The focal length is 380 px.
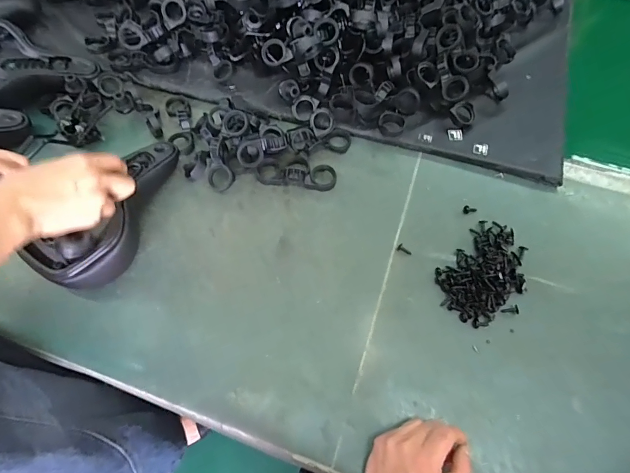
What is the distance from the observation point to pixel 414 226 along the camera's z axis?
55.8cm

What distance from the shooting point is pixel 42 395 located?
495 millimetres

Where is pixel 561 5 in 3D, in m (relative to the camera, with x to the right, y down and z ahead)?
(0.468, -0.438, 0.722)

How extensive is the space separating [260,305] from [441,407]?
10.15 inches

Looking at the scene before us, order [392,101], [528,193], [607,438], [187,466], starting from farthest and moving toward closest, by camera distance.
[187,466] → [392,101] → [528,193] → [607,438]

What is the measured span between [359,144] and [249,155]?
181mm

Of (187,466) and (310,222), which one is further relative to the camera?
(187,466)

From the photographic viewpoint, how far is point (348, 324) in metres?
0.494

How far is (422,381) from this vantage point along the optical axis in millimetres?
466

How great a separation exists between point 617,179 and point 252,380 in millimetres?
638

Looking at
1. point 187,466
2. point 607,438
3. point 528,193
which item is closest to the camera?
point 607,438

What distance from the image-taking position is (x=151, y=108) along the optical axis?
2.179ft

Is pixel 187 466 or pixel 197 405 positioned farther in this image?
pixel 187 466

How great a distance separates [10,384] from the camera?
46.2 centimetres

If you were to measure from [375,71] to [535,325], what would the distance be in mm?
478

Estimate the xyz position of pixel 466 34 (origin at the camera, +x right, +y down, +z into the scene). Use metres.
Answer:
(0.258, -0.344, 0.647)

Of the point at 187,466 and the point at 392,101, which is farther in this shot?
the point at 187,466

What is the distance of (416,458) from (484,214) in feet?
1.141

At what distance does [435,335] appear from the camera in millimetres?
493

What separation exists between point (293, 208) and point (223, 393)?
0.890 feet

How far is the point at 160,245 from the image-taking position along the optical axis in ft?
1.819

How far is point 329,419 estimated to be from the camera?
453 millimetres

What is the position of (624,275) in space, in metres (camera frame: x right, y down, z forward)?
(0.427, 0.054, 0.524)
